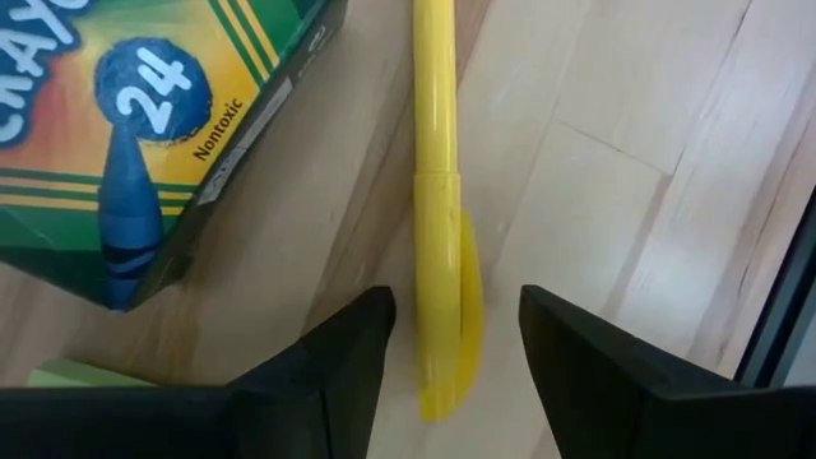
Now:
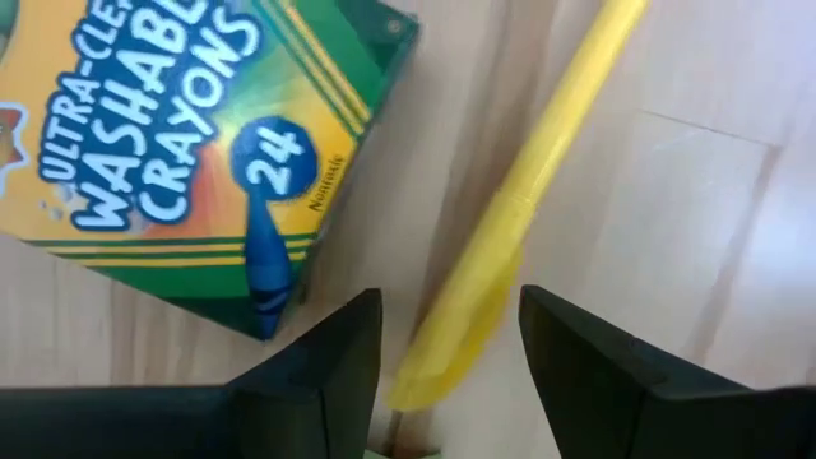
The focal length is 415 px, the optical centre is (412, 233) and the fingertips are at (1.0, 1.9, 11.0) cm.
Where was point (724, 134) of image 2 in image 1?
[628, 156]
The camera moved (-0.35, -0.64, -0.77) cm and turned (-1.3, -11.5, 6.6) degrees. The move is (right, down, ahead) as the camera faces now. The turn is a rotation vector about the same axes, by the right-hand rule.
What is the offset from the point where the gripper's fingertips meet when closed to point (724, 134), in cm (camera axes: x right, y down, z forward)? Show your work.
In image 1: (628, 156)
Lens distortion: small
Without the rotation = (628, 156) rotated by (1.3, 11.5, -6.6) degrees = (736, 102)
Disparity in y = 102 − 134 = -32 px
Pixels from centre = 102 − 233 = -131 px
Depth = (focal length × move down − pixels from centre × move ahead) ÷ disparity = (415 × (-0.64) − (-131) × (-0.77)) ÷ (-32) = (-265.6 − 100.87) ÷ (-32) = -366.47 ÷ (-32) = 11.5 cm
Right of the camera ≈ 8.8 cm
Down from the camera ≈ -2.8 cm
Offset = (right, down, depth) − fingertips = (8.8, -2.8, 11.5) − (1.0, 1.9, 11.0) = (7.8, -4.7, 0.5) cm
Between the fingers? no
